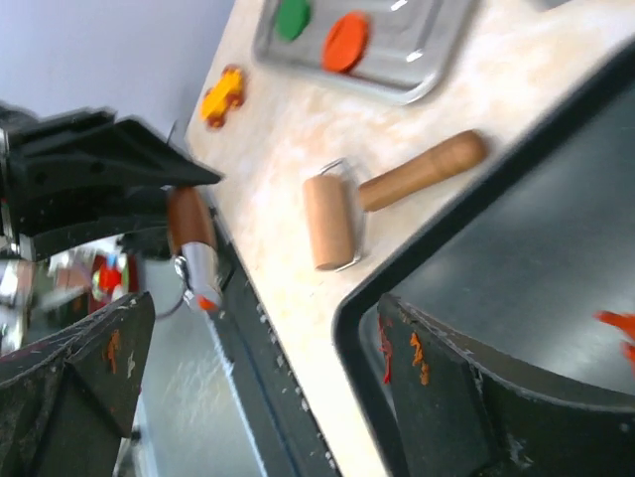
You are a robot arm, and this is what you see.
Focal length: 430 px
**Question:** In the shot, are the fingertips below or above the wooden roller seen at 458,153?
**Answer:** In the shot, the fingertips are below the wooden roller seen at 458,153.

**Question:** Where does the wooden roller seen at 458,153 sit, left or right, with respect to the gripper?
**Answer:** Right, as far as I can tell.

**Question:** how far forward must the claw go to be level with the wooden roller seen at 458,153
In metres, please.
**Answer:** 0.177 m from the fingertips.

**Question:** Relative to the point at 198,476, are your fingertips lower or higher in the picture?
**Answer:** The fingertips are higher in the picture.

